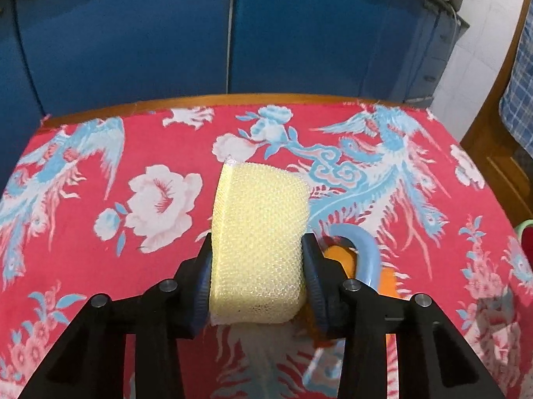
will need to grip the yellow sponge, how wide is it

42 mm wide.

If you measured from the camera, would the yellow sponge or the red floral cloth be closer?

That would be the yellow sponge.

